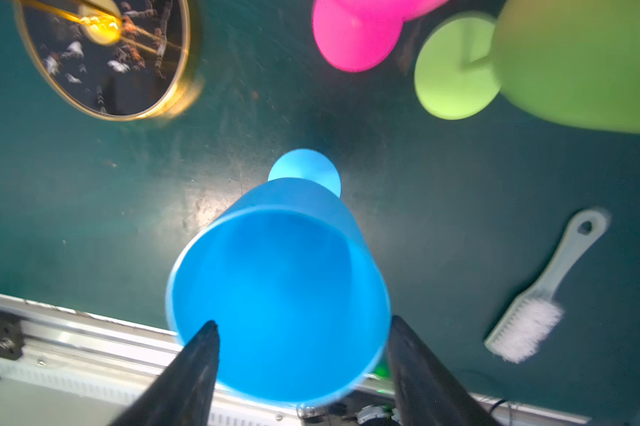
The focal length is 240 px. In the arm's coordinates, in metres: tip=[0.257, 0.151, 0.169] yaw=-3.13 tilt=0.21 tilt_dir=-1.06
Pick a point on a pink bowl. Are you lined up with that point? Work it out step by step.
Pink bowl: at (357, 40)
Spot straight below the gripper: (311, 199)
Gap right in the image ≈ 0.037 m
Gap up in the image ≈ 0.136 m
Image right, in the arm's axes = (cos(yaw), sin(yaw)) = (cos(-3.13), sin(-3.13)) = (-1.000, -0.012)
Image up, in the arm's axes = (-sin(yaw), cos(yaw)) = (0.012, -1.000)
Move = gap right × image right + gap up × image up = 0.037 × (-1.000, -0.012) + 0.136 × (0.012, -1.000) = (-0.035, -0.136) m
New position = tip + move = (0.257, 0.151) + (-0.035, -0.136) = (0.222, 0.015) m
Distance to move = √((-0.035)² + (-0.136)²) = 0.140 m
Lined up (within 0.02 m)? 0.140 ≥ 0.02, so no
